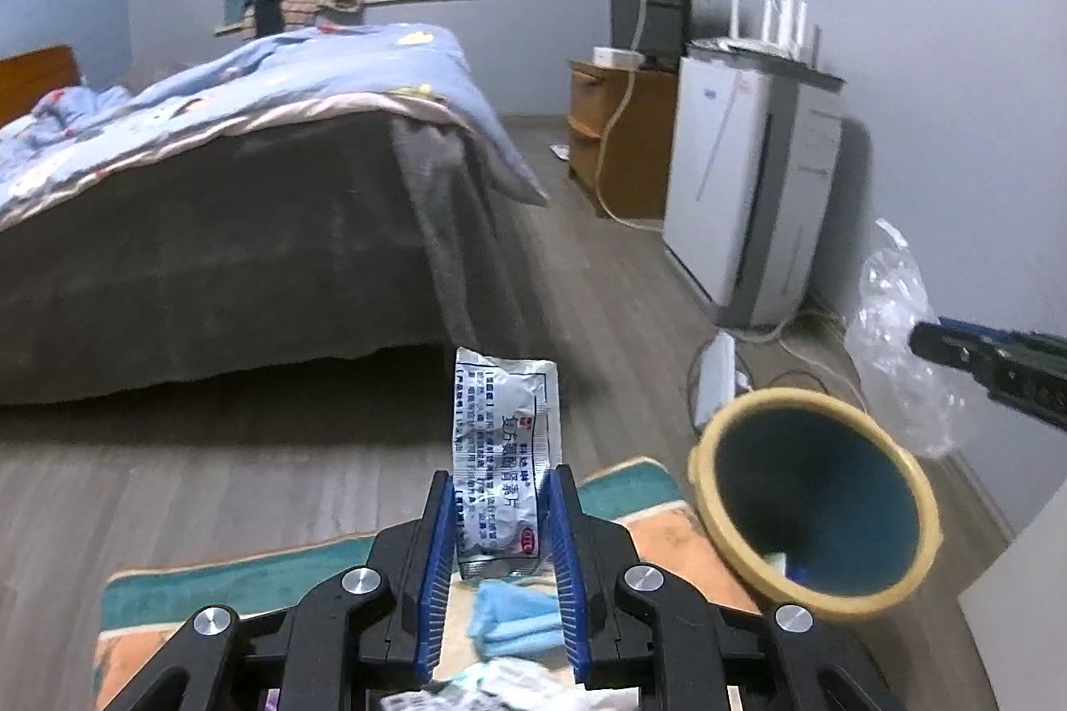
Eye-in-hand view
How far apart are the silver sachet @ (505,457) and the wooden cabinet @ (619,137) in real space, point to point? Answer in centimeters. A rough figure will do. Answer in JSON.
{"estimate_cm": 148}
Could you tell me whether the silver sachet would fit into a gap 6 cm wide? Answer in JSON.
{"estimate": true}
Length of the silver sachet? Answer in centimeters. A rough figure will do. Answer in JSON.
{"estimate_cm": 6}
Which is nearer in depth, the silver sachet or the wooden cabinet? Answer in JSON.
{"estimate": "silver sachet"}
